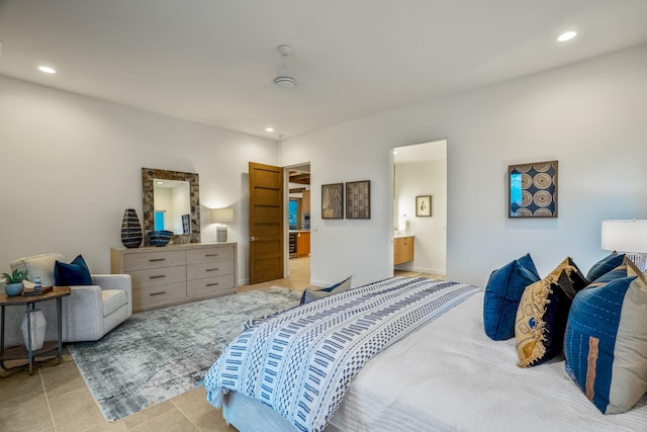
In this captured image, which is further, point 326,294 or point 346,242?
point 346,242

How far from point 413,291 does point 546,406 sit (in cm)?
125

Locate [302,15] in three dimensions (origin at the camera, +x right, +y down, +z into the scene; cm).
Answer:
(-16, -159, 239)

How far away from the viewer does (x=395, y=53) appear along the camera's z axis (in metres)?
2.92

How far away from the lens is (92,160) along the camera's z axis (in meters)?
4.04

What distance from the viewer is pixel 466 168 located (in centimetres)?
381

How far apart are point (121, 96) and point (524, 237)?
5.27 meters

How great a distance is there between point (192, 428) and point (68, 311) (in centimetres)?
199

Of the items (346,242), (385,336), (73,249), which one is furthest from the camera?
(346,242)

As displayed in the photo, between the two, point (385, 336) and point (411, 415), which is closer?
point (411, 415)

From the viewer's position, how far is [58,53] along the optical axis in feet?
9.53

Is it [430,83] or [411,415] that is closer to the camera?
[411,415]

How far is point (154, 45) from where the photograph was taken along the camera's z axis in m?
2.77

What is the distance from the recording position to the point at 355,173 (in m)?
4.98

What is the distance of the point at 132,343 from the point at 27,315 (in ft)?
2.80

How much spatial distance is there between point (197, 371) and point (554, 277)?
2.50m

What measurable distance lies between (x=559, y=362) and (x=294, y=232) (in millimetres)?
8726

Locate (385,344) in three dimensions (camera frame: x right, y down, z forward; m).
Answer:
(0.28, 0.59, 1.38)

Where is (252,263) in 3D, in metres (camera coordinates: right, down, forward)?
(-1.31, 0.88, 5.56)

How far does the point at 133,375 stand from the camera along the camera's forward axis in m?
2.35

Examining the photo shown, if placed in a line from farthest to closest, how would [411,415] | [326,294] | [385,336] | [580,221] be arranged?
[580,221], [326,294], [385,336], [411,415]

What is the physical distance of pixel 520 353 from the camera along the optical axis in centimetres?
124

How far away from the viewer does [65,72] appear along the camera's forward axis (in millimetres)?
3297
